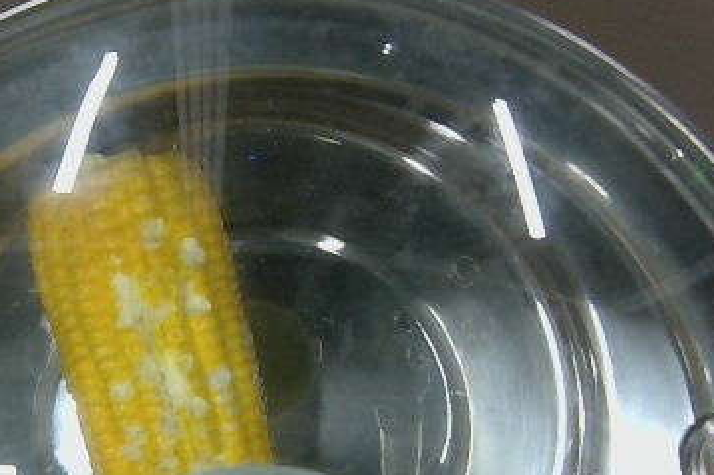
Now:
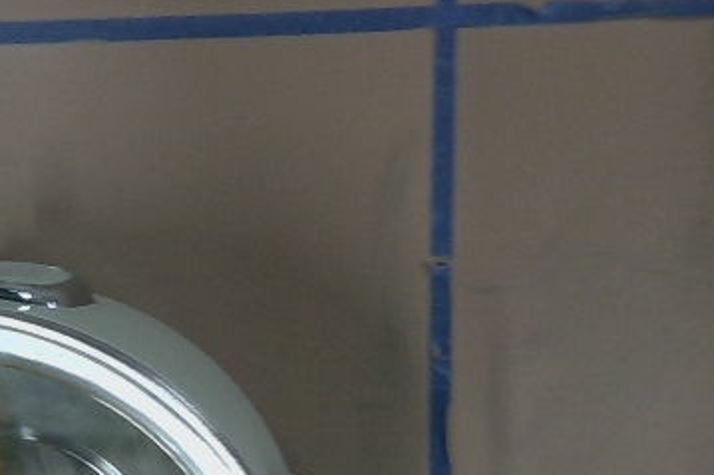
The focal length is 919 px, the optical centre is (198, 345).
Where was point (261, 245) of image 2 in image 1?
[630, 0]
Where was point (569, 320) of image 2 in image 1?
out of view
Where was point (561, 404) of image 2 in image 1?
out of view
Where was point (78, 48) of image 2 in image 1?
out of view
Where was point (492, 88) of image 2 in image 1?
out of view
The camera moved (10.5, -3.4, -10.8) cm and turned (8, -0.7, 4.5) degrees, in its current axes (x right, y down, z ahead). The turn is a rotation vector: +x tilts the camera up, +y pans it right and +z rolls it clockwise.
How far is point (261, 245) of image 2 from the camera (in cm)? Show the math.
In image 1: (630, 0)
Lens distortion: small
Without the rotation = (630, 0) rotated by (-8, 0.7, -4.5) degrees = (602, 107)
Disparity in x = 602 - 261 = 341 px
Pixels from centre = 602 - 198 = 404 px
Depth = (focal length * move right - pixels from centre * move ahead) / disparity = (919 * 10.5 - 404 * (-10.8)) / 341 = (9649.5 - (-4363.2)) / 341 = 14012.7 / 341 = 41.1 cm
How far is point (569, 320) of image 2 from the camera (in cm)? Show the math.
In image 1: out of view, so can't triangulate
Depth by eye: about 40.7 cm
